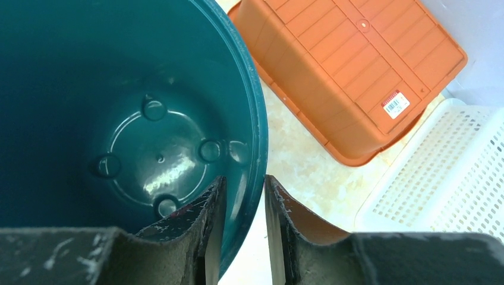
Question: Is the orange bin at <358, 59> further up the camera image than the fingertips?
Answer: yes

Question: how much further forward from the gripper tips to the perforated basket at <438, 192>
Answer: 11.5 centimeters

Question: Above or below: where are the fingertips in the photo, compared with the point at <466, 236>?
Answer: above

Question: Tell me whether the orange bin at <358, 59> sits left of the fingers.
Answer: no

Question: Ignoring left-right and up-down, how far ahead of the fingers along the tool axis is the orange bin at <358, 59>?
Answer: 26.8 centimeters

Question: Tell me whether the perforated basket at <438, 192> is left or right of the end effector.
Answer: right

